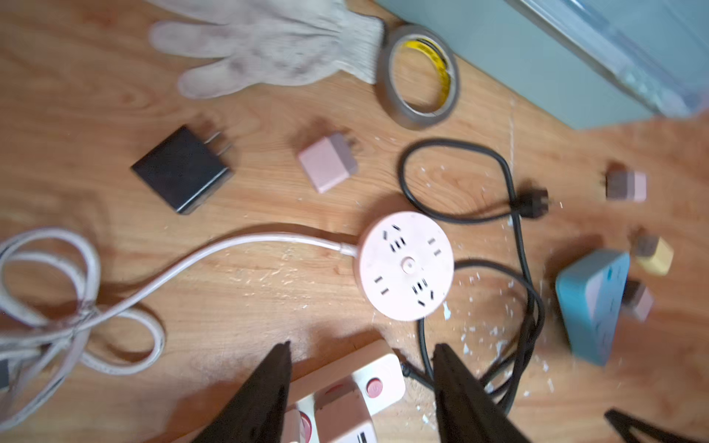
Q: Any idea how wide the pink charger at (328, 162) is?
A: About 4.6 cm.
Q: Say the depth of the pink charger at (328, 162).
A: About 22.8 cm.
